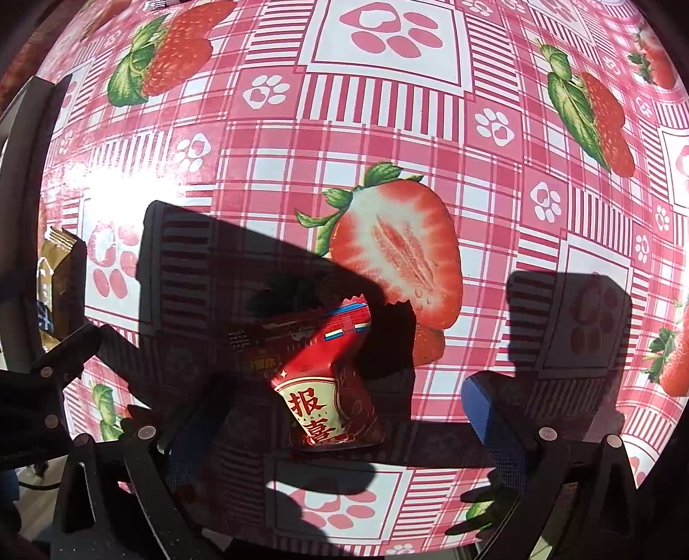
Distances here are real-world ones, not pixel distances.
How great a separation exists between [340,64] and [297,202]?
8.3 cm

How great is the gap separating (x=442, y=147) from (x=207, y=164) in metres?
0.12

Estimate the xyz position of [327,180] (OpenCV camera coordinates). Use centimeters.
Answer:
(-0.8, -4.7, 12.3)

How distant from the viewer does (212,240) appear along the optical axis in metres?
0.12

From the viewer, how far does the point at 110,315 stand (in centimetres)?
12.5

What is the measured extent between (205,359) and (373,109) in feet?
0.52

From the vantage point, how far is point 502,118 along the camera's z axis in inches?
4.77

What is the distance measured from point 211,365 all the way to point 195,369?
0.01 metres

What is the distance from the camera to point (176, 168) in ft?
0.38

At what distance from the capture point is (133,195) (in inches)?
4.57

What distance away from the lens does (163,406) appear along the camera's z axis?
0.439 feet

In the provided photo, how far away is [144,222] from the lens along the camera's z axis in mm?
119

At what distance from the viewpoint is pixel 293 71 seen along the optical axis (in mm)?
113

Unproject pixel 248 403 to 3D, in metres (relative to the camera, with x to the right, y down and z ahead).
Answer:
(-0.054, 0.069, 0.136)

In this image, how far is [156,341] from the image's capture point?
12.8 cm

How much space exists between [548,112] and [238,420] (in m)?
0.28

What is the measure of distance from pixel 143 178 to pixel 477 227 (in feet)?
0.60

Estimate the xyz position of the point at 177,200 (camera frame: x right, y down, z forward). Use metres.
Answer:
(-0.086, -0.042, 0.119)
